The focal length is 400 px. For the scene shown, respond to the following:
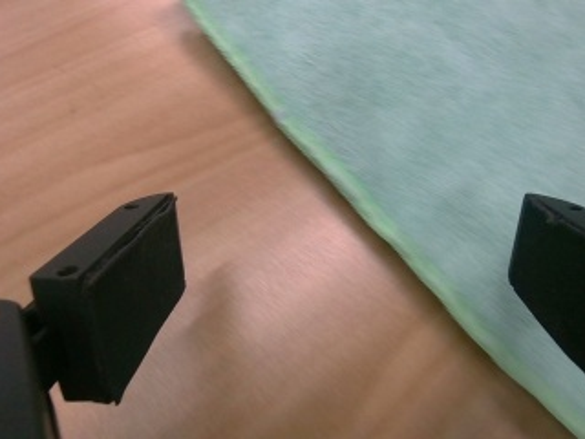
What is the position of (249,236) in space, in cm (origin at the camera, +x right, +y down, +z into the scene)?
(-1.3, 0.5, 12.6)

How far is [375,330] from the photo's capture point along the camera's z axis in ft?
0.369

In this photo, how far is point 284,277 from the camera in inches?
4.73

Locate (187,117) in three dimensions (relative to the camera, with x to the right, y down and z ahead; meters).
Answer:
(-0.037, -0.036, 0.145)

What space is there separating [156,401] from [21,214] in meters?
0.075

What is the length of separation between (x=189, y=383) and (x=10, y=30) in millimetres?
157

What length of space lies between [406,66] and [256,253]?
3.62 inches

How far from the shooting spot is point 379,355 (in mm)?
110

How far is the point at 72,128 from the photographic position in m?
0.146

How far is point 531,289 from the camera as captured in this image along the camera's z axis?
0.084m

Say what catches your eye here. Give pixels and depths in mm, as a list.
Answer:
- cloth (527, 110): 139 mm

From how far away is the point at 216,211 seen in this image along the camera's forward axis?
13.0 centimetres

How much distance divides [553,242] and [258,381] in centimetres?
8.1

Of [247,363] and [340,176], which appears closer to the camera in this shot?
[247,363]

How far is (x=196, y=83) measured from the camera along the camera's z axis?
0.151 meters

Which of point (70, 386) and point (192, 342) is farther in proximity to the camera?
point (192, 342)

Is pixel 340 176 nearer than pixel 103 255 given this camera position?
No

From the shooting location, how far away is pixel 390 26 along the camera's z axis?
15.8cm
